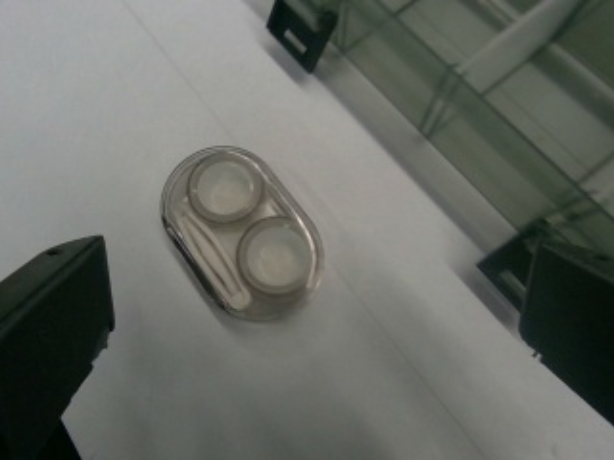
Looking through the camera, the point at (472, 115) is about 12.1 cm away.
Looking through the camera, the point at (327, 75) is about 16.7 cm away.
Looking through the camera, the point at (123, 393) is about 14.0 cm away.
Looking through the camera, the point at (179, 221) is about 13.7 cm away.
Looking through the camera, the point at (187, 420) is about 13.8 cm away.
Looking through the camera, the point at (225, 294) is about 13.2 cm away.
